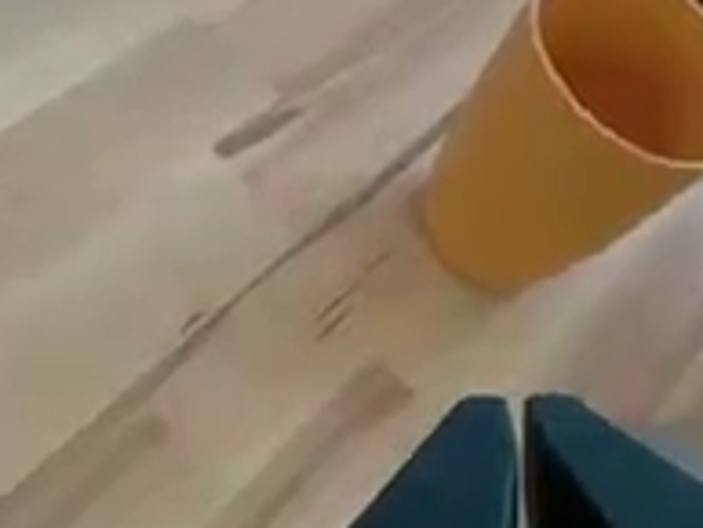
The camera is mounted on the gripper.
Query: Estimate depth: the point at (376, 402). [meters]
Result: 0.374 meters from the camera.
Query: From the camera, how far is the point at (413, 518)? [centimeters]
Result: 7.8 centimeters or so.
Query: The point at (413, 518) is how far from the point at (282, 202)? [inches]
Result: That's roughly 12.7 inches.
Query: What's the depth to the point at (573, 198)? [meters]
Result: 0.354 meters or so.
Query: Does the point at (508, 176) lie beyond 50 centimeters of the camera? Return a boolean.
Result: False
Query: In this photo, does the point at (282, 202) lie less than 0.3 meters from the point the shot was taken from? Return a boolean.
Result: False
